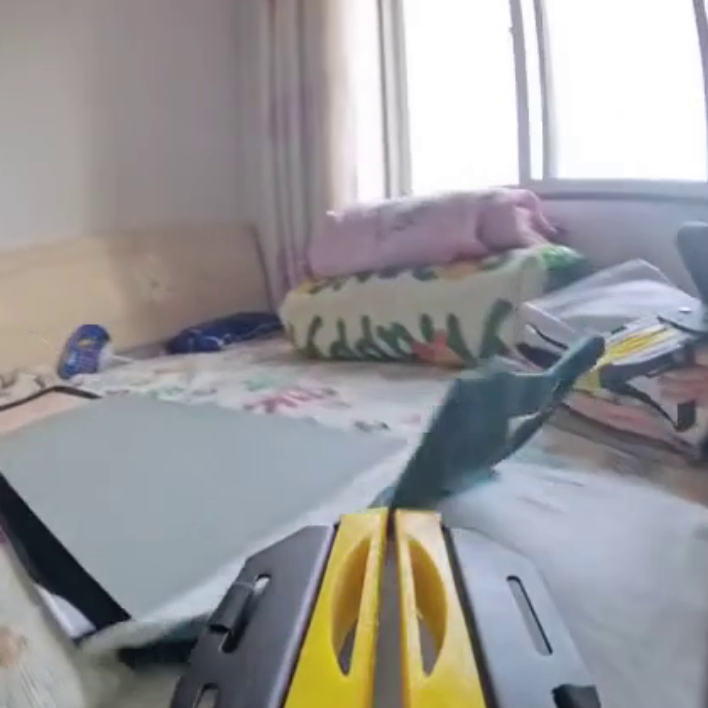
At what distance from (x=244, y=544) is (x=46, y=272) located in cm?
310.6

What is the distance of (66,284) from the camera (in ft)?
10.055

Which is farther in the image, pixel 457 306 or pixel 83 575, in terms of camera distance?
pixel 457 306

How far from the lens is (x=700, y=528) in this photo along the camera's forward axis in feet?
2.062

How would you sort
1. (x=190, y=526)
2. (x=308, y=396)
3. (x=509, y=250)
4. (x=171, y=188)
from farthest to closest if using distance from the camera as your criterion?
(x=171, y=188) → (x=509, y=250) → (x=308, y=396) → (x=190, y=526)

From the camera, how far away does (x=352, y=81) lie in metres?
3.134

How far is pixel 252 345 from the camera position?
3198 millimetres

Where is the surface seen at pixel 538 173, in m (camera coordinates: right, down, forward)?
(1.062, -1.145, 2.732)

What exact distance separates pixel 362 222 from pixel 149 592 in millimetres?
2232

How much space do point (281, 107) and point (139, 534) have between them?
11.269 ft

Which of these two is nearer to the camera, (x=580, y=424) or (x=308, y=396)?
(x=580, y=424)

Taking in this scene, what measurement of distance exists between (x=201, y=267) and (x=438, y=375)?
8.589ft

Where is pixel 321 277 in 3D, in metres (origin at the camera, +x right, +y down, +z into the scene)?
(-0.182, -0.435, 2.743)

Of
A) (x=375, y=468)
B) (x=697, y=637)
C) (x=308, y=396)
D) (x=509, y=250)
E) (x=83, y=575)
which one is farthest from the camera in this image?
(x=509, y=250)

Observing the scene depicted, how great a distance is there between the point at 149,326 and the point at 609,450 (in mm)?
3316

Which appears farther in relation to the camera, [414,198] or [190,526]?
[414,198]

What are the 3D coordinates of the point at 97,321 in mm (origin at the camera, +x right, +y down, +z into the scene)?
(-1823, -322, 3218)

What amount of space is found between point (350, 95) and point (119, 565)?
3.262 meters

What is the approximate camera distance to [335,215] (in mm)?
2773

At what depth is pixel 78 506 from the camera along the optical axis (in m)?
0.914

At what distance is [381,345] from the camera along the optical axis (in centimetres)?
223.6

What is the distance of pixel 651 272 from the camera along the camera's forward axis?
52.62 inches

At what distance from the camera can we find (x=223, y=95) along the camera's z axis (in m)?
3.835
